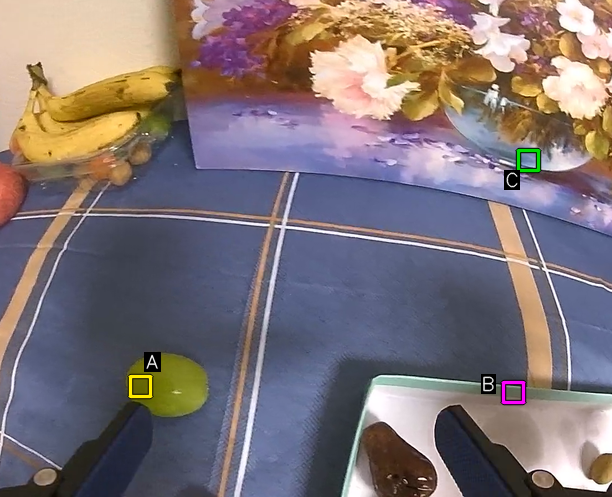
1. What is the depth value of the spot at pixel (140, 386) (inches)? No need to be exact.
approximately 7 inches
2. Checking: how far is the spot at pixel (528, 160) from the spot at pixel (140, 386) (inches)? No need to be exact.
approximately 14 inches
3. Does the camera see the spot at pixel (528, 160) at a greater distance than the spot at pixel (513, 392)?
yep
